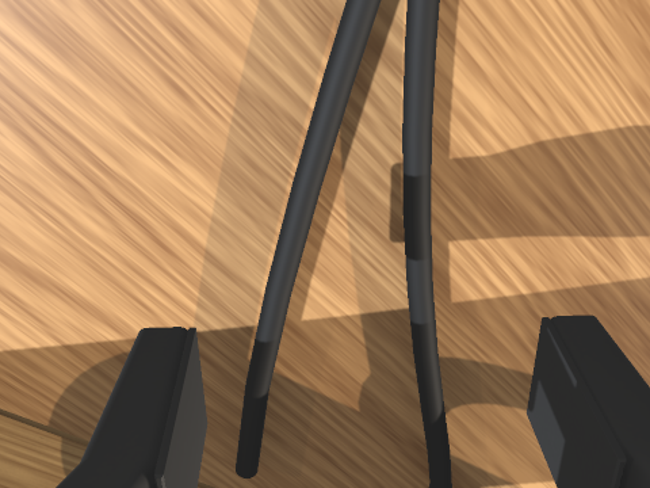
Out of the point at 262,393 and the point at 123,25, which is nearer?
the point at 123,25

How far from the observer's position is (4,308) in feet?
0.619

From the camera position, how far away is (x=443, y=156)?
166 millimetres

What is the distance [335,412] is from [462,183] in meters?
0.079

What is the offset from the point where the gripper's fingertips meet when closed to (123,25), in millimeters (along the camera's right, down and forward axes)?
(-51, -69, 31)

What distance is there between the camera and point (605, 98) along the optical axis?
159 mm

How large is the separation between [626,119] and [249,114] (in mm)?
86

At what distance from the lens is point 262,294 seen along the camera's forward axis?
18.6cm

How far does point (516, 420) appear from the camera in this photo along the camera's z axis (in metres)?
0.207

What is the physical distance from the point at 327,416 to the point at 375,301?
0.140ft

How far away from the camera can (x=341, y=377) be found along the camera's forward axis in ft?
0.653

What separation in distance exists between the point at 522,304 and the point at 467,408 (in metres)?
0.038

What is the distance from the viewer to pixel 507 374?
198 mm

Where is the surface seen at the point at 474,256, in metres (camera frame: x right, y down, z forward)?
(0.038, 0.003, 0.180)

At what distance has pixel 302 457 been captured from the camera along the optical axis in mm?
214

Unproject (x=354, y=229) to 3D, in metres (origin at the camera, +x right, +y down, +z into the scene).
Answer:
(0.007, -0.004, 0.176)

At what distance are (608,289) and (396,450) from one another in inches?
3.09

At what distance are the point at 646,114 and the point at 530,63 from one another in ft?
0.100

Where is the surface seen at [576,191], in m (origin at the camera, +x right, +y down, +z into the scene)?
(0.061, -0.013, 0.170)

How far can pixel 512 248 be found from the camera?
0.178 metres

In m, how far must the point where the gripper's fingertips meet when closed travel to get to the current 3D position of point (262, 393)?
0.077
